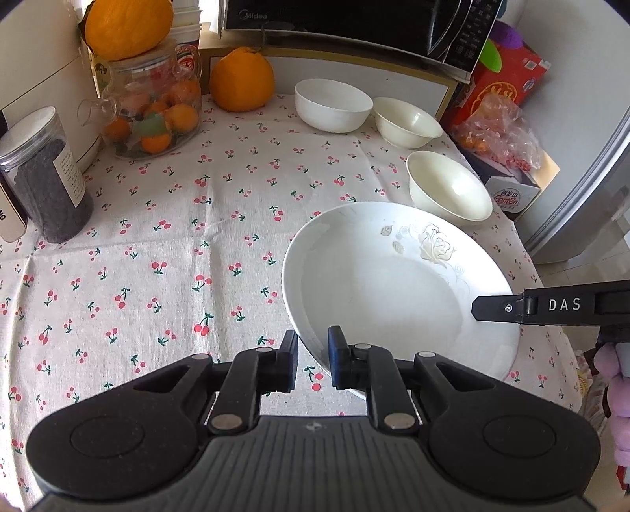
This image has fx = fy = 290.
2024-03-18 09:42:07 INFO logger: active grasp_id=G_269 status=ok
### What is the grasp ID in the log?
G_269

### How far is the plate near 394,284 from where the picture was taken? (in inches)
about 8.6 inches

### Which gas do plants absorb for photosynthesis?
Carbon dioxide

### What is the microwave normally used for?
It is used for heating or cooking food.

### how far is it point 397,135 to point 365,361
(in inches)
about 14.1 inches

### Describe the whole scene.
A black gripper reaches over a surface covered with a white cloth patterned with small red cherries. A large white dish with a floral design sits in front of it, with three white bowls behind. Jars, orange fruit, a microwave and a box with plastic packaging are around the edges.

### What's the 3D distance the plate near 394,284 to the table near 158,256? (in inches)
about 7.8 inches

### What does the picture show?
A black gripper is positioned at a large white dish on a cherry-print tablecloth, with bowls, jars and oranges nearby.

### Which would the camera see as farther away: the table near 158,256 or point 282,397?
the table near 158,256

